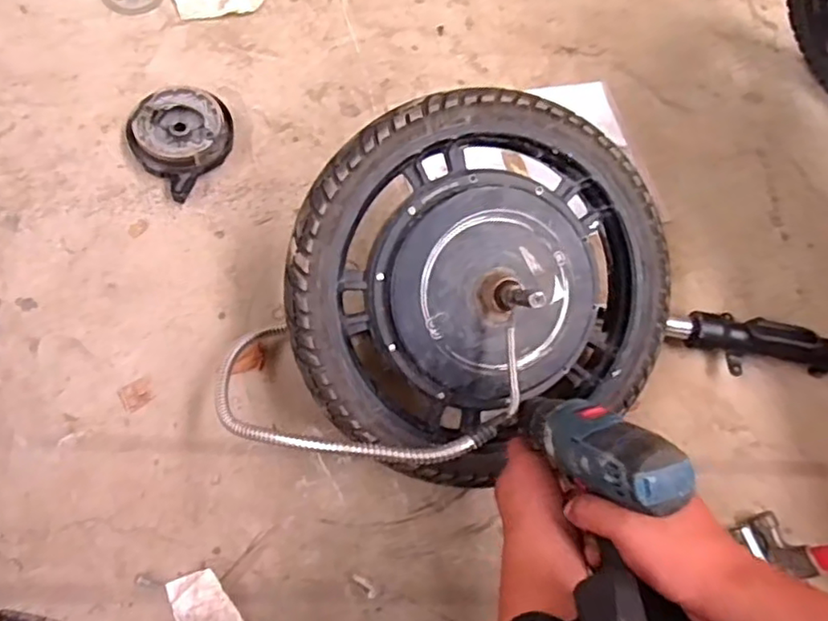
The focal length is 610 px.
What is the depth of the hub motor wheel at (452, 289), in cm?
60.8
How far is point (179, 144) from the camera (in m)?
0.743
